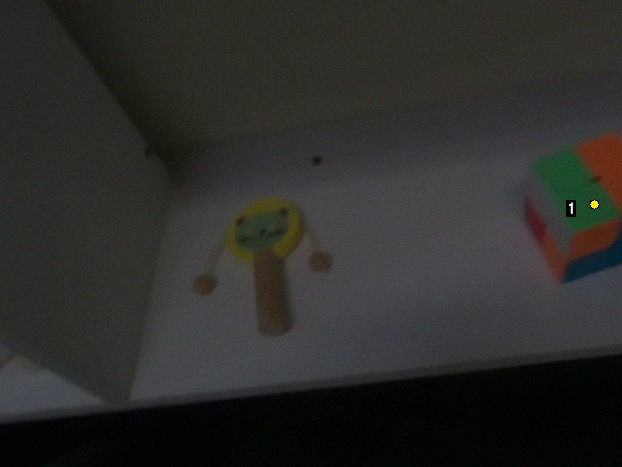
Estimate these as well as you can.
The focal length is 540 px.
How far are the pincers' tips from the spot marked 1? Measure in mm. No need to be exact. 214 millimetres
